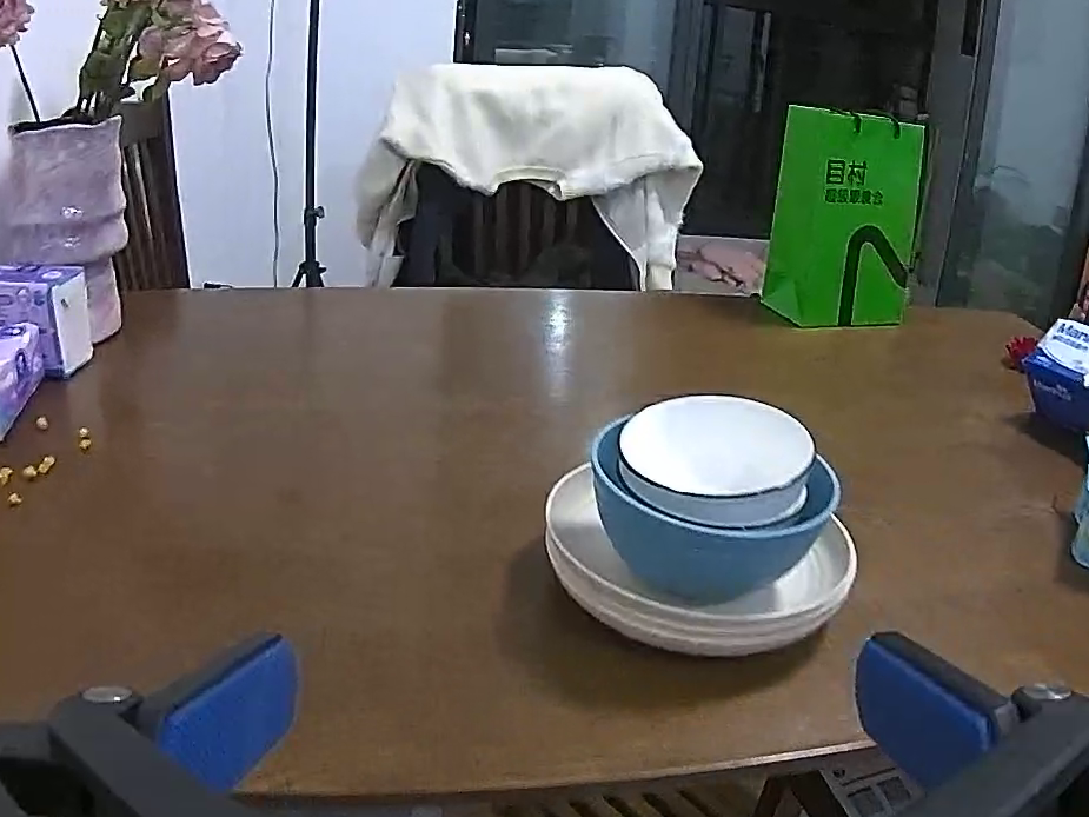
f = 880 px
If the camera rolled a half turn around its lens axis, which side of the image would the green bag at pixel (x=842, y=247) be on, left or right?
left
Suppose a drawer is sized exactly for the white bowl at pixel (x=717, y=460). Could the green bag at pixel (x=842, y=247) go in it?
no
